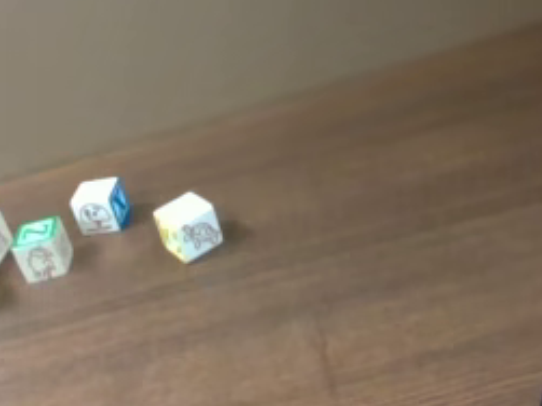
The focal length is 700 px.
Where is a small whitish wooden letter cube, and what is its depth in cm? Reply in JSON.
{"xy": [184, 219], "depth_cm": 45.1}
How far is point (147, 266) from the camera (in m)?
0.464
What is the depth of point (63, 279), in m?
0.477
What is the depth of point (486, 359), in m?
0.325
